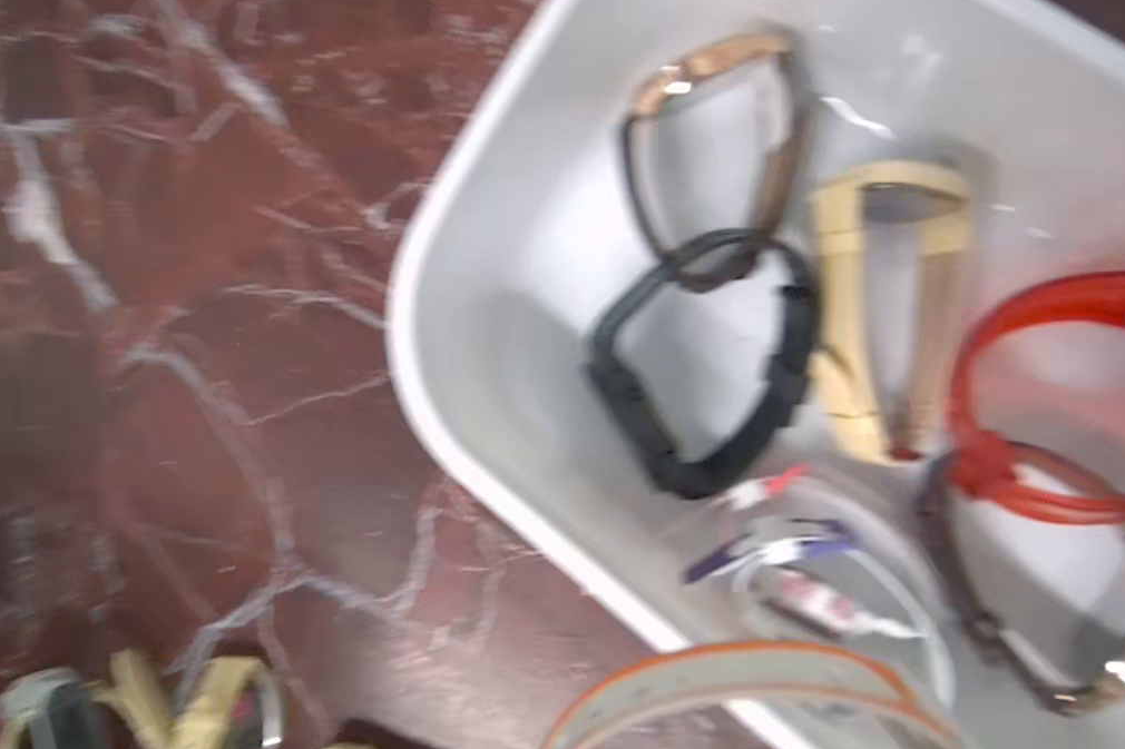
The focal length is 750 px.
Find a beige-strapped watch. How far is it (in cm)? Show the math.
Position in the image: (841, 368)
Edges: (891, 161), (893, 460)
Apparent size = sqrt((893 - 891)^2 + (460 - 161)^2) = 299 px
Actual size ≈ 7.9 cm
Distance = focal length * actual size / apparent size = 750 * 7.9 / 299 = 19.8 cm
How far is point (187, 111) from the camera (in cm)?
30.3
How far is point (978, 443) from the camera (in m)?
0.20
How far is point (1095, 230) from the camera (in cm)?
20.8
